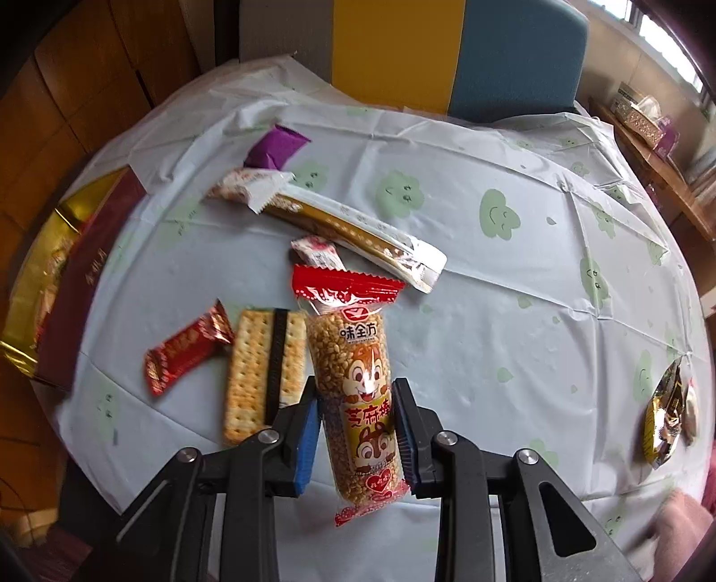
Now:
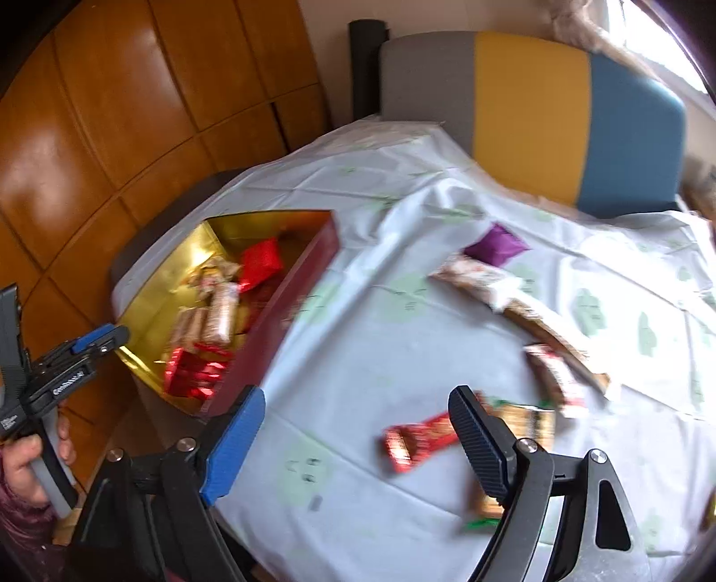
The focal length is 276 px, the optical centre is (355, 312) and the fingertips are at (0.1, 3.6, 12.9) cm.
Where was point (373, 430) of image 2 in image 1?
[141, 358]
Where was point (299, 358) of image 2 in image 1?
[106, 307]
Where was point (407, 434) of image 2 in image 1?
[156, 356]
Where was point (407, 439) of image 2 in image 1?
[157, 361]
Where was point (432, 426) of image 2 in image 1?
[171, 345]
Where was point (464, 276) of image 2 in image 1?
[227, 185]
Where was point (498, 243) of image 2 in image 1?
[272, 143]
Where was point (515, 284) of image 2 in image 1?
[284, 180]
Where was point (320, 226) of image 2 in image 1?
[114, 181]
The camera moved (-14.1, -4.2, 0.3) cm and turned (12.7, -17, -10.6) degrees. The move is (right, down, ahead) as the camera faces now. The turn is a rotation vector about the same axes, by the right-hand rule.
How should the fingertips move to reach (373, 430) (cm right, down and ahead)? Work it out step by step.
Match in image 1: (141, 358)
Lens distortion: too large to triangulate
Depth by eye ≈ 20.5 cm
Right of the camera ≈ 1.4 cm
Down from the camera ≈ 9.4 cm
From the fingertips = (right, down, depth) − fingertips = (1.4, 9.4, 20.5) − (0.1, 3.6, 12.9) = (1.3, 5.8, 7.6) cm
Between the fingers? no
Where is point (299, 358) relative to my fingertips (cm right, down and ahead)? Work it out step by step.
Match in image 1: (106, 307)
Lens distortion: too large to triangulate
Depth by eye ≈ 26.4 cm
Right of the camera ≈ -5.5 cm
Down from the camera ≈ 4.5 cm
From the fingertips = (right, down, depth) − fingertips = (-5.5, 4.5, 26.4) − (0.1, 3.6, 12.9) = (-5.6, 0.9, 13.5) cm
Between the fingers? no
